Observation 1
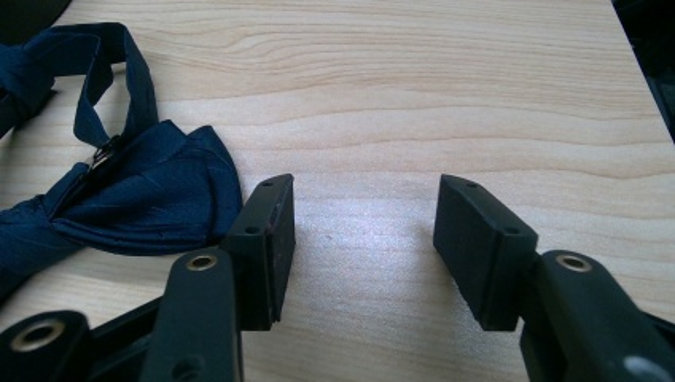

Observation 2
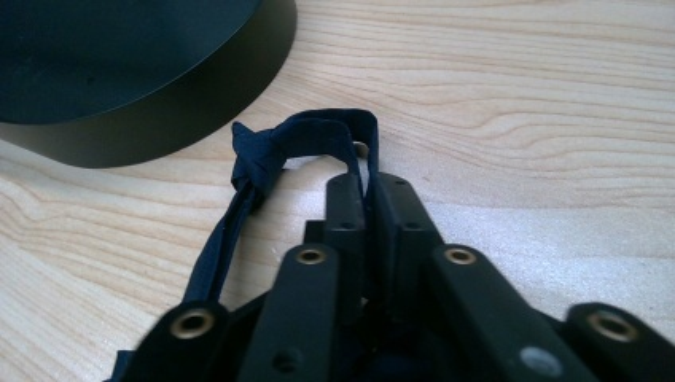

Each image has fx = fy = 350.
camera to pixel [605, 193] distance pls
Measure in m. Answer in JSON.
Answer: {"value_m": 0.110}
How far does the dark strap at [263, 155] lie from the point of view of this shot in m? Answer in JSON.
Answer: {"value_m": 0.104}
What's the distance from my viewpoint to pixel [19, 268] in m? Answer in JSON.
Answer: {"value_m": 0.128}
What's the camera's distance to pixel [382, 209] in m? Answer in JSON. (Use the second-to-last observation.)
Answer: {"value_m": 0.117}
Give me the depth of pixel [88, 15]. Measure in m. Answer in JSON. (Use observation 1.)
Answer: {"value_m": 0.167}
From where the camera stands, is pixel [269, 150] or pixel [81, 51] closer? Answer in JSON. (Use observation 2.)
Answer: {"value": "pixel [269, 150]"}
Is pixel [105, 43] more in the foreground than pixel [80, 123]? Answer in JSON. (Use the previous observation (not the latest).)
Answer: {"value": false}
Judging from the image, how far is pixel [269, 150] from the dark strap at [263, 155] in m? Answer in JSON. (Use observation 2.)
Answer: {"value_m": 0.003}
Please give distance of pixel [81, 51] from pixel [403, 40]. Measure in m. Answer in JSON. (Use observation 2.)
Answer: {"value_m": 0.169}
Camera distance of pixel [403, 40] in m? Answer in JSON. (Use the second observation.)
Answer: {"value_m": 0.154}
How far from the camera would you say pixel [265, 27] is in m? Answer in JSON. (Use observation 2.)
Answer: {"value_m": 0.137}
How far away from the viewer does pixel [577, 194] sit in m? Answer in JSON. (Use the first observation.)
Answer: {"value_m": 0.121}
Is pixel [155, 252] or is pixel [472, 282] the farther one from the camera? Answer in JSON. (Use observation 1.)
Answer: {"value": "pixel [155, 252]"}
